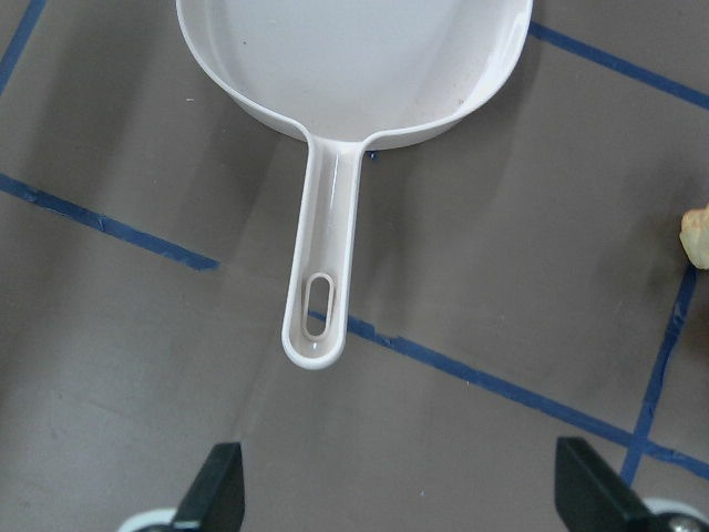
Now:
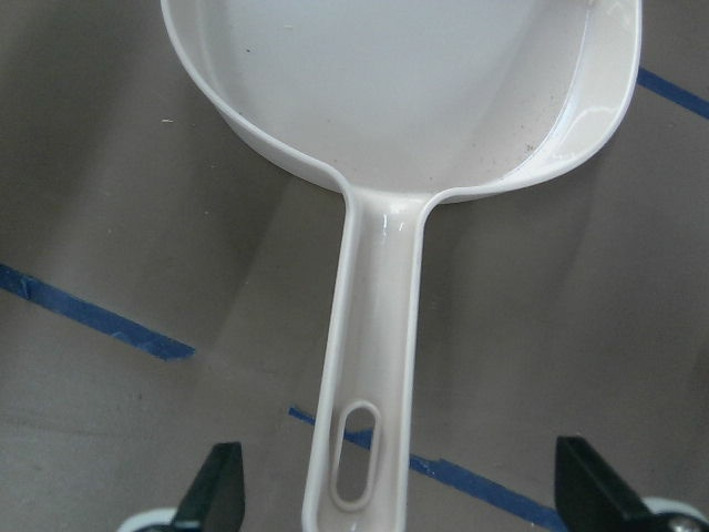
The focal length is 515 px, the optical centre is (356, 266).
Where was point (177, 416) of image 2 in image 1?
[210, 308]
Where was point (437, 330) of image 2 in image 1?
[393, 243]
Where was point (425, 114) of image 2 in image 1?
[380, 82]
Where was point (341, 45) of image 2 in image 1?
[314, 33]
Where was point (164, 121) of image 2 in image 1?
[186, 100]
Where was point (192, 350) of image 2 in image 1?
[217, 263]
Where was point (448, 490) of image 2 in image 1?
[404, 357]
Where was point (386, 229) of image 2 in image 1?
[337, 165]
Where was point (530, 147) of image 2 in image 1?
[461, 101]
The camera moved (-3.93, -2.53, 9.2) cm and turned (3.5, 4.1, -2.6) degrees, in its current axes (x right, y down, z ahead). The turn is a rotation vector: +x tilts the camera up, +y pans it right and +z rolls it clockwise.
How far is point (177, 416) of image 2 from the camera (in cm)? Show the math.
Same point in image 1: (210, 308)
Lens distortion: small
Corrected for the turn = (210, 308) rotated by (-3.5, -4.1, 2.6) degrees = (166, 333)
Parallax in y = 333 - 416 = -83 px
Pixels from centre = 333 - 266 = 67 px
Depth = (focal length × move down - pixels from centre × move ahead) / parallax = (515 × (-2.53) - 67 × 9.2) / (-83) = (-1302.95 - 616.4) / (-83) = -1919.35 / (-83) = 23.1 cm
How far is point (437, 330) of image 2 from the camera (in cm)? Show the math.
Same point in image 1: (393, 243)
Lens distortion: small
Corrected for the turn = (393, 243) rotated by (-3.5, -4.1, 2.6) degrees = (356, 275)
Parallax in x = 356 - 437 = -81 px
Pixels from centre = 356 - 356 = 0 px
Depth = (focal length × move right - pixels from centre × move ahead) / parallax = (515 × (-3.93) - 0 × 9.2) / (-81) = (-2023.95 - 0) / (-81) = -2023.95 / (-81) = 25.0 cm
